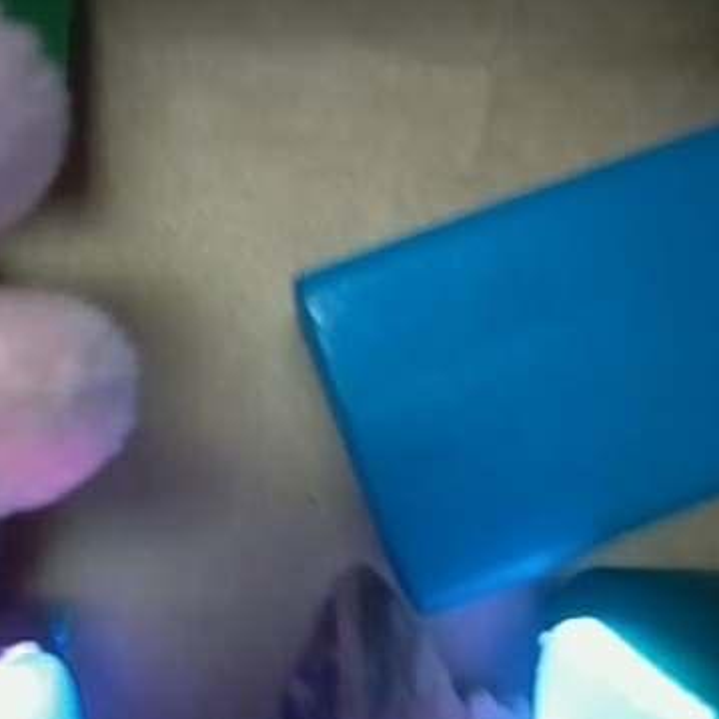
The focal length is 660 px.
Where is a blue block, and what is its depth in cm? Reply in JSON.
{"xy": [591, 355], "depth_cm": 5.2}
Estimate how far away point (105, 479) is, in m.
0.066
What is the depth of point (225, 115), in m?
0.067
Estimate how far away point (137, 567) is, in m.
0.065
